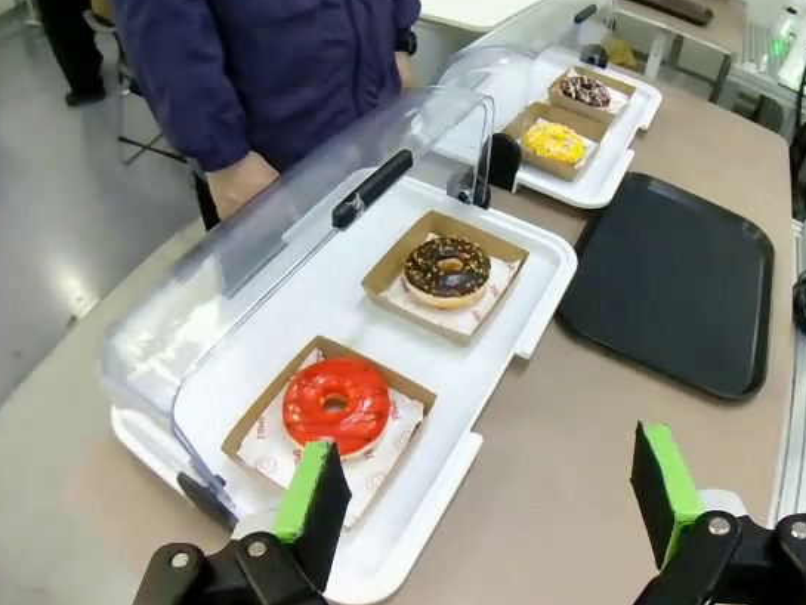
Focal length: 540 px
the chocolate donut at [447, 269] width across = 9.1 centimeters
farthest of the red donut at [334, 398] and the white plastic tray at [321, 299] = The white plastic tray
